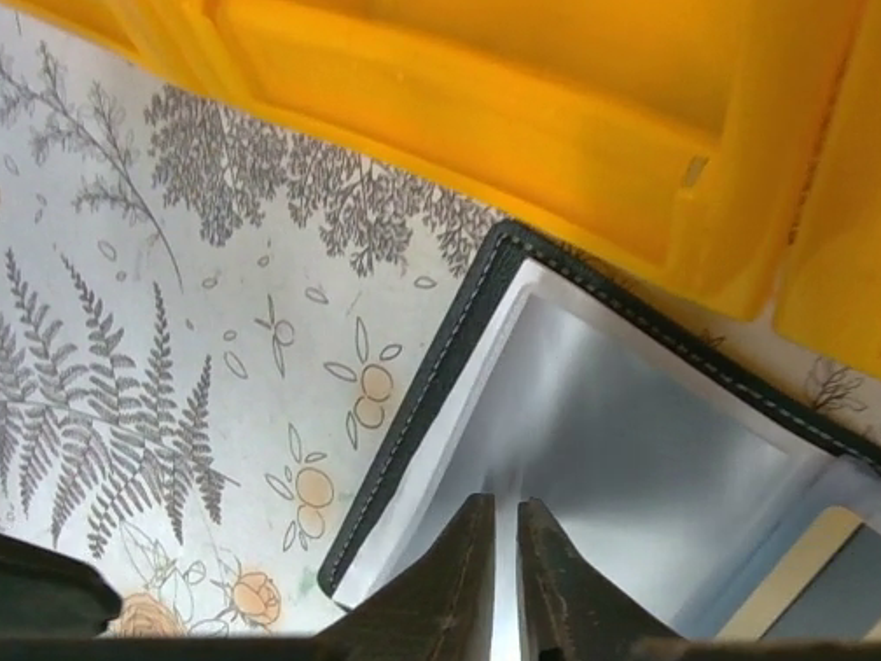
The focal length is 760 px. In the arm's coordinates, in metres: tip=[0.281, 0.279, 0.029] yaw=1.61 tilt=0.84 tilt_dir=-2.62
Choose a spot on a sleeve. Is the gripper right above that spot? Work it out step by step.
Sleeve: at (602, 415)
Spot straight below the gripper: (556, 487)
Gap right in the picture: about 0.014 m
Gap up in the picture: about 0.018 m
Picture right, in the arm's axes = (cos(yaw), sin(yaw)) = (cos(1.61), sin(1.61)) = (-0.039, 0.999)
Picture up, in the arm's axes = (-sin(yaw), cos(yaw)) = (-0.999, -0.039)
Move = gap right * picture right + gap up * picture up = 0.014 * (-0.039, 0.999) + 0.018 * (-0.999, -0.039) = (-0.019, 0.013) m
New position = tip + move = (0.281, 0.279) + (-0.019, 0.013) = (0.262, 0.292) m
Distance to move = sqrt((-0.019)^2 + 0.013^2) = 0.023 m
Lined up (within 0.02 m)? 0.023 >= 0.02, so no
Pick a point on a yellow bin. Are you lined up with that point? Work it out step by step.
Yellow bin: at (495, 98)
Spot straight below the gripper: (556, 487)
Gap right in the picture: about 0.012 m, after correcting for the viewing angle (in raw pixels, the point is left of the landing spot)
Gap up in the picture: about 0.072 m
Picture right, in the arm's axes = (cos(yaw), sin(yaw)) = (cos(1.61), sin(1.61)) = (-0.039, 0.999)
Picture up, in the arm's axes = (-sin(yaw), cos(yaw)) = (-0.999, -0.039)
Move = gap right * picture right + gap up * picture up = 0.012 * (-0.039, 0.999) + 0.072 * (-0.999, -0.039) = (-0.072, 0.009) m
New position = tip + move = (0.281, 0.279) + (-0.072, 0.009) = (0.209, 0.288) m
Distance to move = sqrt((-0.072)^2 + 0.009^2) = 0.073 m
Lined up (within 0.02 m)? 0.073 >= 0.02, so no
